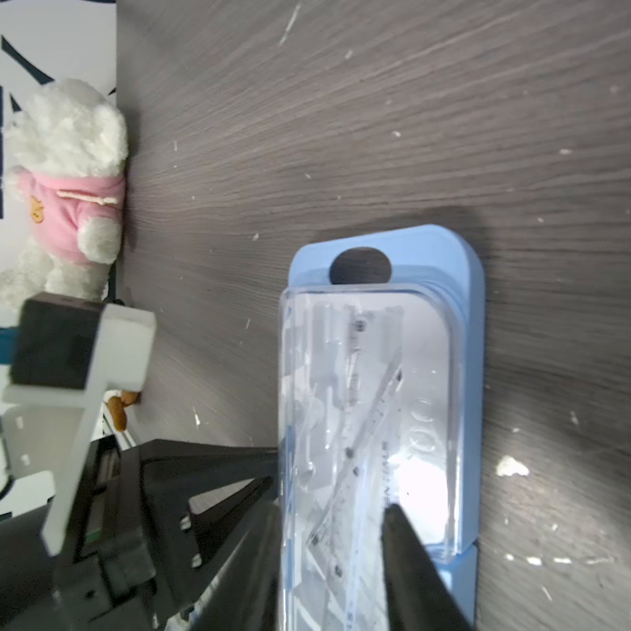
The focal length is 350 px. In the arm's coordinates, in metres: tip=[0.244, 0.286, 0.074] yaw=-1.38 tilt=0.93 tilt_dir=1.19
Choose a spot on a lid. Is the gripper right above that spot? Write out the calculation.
Lid: pixel (423, 383)
Spot straight below the gripper: (433, 474)
Error right in the image ≈ -0.005 m
Error up in the image ≈ 0.029 m
Image right, in the arm's axes = (cos(yaw), sin(yaw)) = (cos(-1.38), sin(-1.38)) = (0.190, -0.982)
Image up, in the arm's axes = (-sin(yaw), cos(yaw)) = (0.982, 0.190)
Move = error right × image right + error up × image up = -0.005 × (0.190, -0.982) + 0.029 × (0.982, 0.190) = (0.028, 0.010) m
Target = tip + move = (0.244, 0.286) + (0.028, 0.010) = (0.272, 0.296) m
Distance to move = √(0.028² + 0.010²) = 0.030 m
Lined up (within 0.02 m)? 0.030 ≥ 0.02, so no
